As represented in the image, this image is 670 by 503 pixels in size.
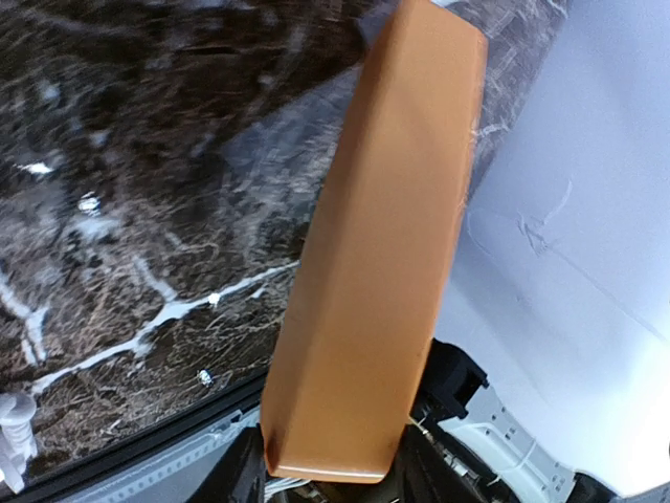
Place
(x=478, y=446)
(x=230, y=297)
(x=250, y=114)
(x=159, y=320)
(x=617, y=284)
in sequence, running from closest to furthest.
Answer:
(x=250, y=114) < (x=159, y=320) < (x=230, y=297) < (x=478, y=446) < (x=617, y=284)

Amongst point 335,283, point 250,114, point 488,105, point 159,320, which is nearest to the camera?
point 335,283

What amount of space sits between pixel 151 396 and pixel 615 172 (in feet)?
1.888

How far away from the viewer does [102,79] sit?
0.247ft

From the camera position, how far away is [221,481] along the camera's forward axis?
0.063 metres

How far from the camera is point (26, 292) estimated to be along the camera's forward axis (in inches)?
3.59

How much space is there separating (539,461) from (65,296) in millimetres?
455

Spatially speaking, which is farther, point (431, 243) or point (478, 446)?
point (478, 446)

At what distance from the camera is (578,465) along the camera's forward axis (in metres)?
0.485

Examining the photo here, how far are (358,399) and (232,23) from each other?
11.2 centimetres

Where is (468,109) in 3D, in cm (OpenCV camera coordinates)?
(4.2, -4.2, 9.5)

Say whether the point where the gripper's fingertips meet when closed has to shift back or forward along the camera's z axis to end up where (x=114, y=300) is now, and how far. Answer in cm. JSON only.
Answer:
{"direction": "forward", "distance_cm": 3.3}

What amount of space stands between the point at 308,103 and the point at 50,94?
98mm

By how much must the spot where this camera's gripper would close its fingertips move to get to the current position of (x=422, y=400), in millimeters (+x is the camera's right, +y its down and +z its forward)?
(101, 104, 262)

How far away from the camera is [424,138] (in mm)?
90

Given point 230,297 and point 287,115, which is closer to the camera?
point 287,115

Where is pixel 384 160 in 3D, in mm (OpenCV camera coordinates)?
(15, -23, 88)

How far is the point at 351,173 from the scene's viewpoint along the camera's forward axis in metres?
0.088

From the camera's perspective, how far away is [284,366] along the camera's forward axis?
9.1 cm

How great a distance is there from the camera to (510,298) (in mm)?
527

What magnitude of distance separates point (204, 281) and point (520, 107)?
0.415m

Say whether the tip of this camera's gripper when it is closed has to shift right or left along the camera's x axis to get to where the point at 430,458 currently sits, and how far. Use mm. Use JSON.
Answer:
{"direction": "right", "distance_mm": 22}

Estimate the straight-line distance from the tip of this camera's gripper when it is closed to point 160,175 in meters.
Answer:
0.100

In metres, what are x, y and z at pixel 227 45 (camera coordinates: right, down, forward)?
(-0.031, -0.065, 0.097)

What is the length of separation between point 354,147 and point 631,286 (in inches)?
21.00

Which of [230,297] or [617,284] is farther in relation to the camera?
[617,284]

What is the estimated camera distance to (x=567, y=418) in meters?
0.490
